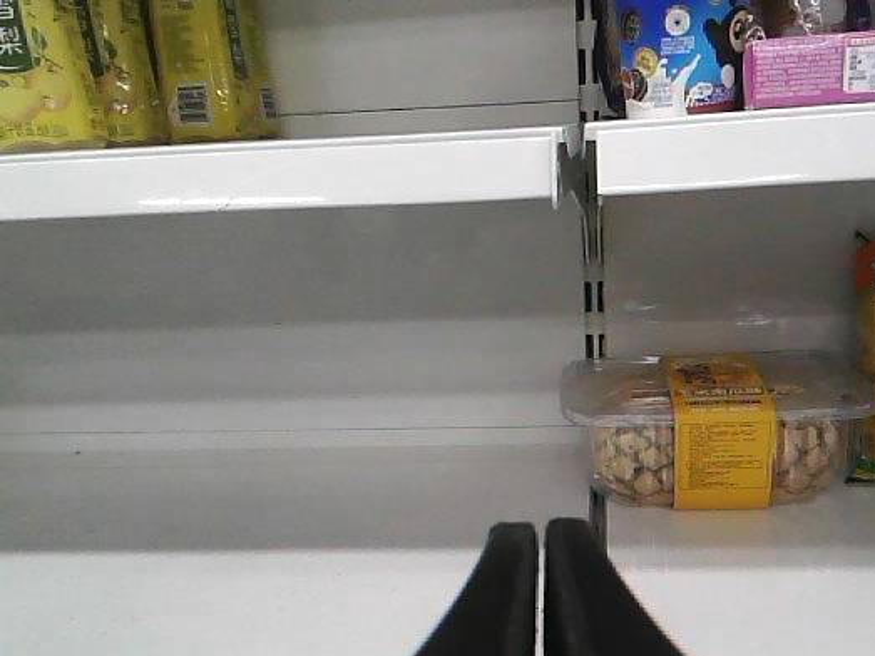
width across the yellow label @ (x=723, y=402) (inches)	2.8
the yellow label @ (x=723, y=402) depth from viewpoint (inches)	24.1
